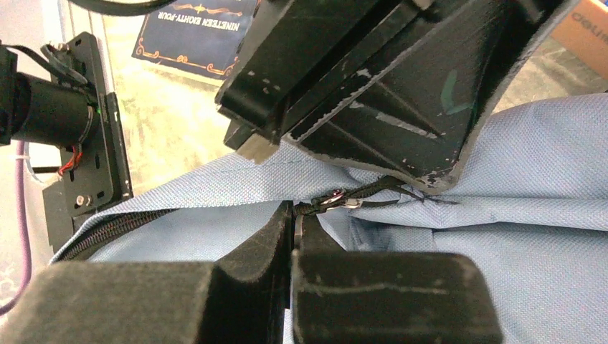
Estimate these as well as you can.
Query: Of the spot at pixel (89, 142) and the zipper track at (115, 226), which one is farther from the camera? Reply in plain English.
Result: The spot at pixel (89, 142) is deeper.
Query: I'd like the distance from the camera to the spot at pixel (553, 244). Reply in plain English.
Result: It's 14.4 cm away.
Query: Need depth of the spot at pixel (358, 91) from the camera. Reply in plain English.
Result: The spot at pixel (358, 91) sits about 7.3 cm away.
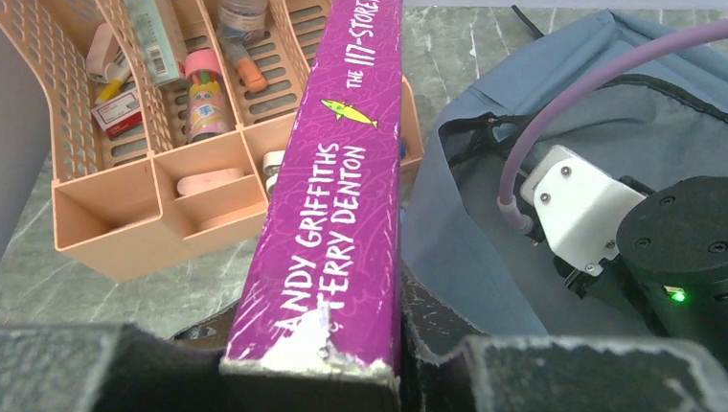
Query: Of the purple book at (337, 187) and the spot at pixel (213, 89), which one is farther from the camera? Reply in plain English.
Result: The spot at pixel (213, 89) is deeper.
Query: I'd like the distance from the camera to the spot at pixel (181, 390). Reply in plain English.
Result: It's 3.1 cm away.
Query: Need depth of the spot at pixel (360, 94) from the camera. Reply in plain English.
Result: The spot at pixel (360, 94) sits about 9.3 cm away.
